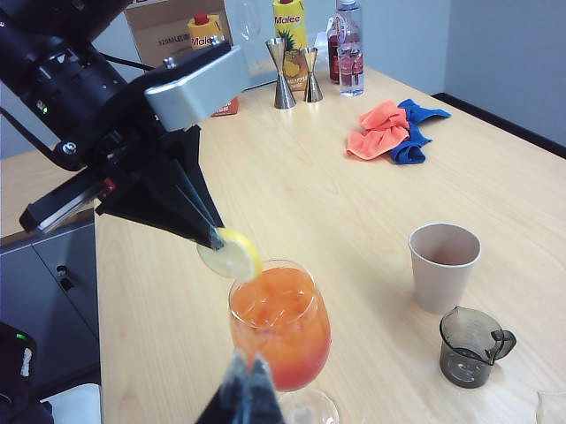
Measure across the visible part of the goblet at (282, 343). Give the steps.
Physical span ≈ 6.8 cm
Endpoints: (239, 348), (330, 339)
Apparent span = √((330 − 239)² + (348 − 339)²) = 91 px
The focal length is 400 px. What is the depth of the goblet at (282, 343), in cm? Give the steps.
Depth = focal length × physical span ÷ apparent span = 400 × 6.8 ÷ 91 = 29.9 cm
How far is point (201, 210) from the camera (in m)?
0.288
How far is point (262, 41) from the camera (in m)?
1.287
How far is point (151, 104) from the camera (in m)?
0.206
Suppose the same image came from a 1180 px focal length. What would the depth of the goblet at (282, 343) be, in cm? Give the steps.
Depth = focal length × physical span ÷ apparent span = 1180 × 6.8 ÷ 91 = 88.2 cm
